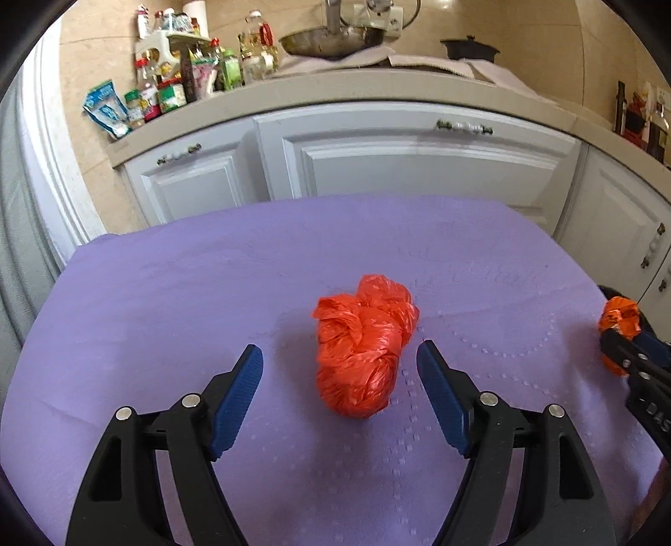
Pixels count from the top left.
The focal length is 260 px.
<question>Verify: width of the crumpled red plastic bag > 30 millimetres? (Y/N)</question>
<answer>Y</answer>
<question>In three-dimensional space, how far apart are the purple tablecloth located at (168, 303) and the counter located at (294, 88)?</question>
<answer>411 millimetres</answer>
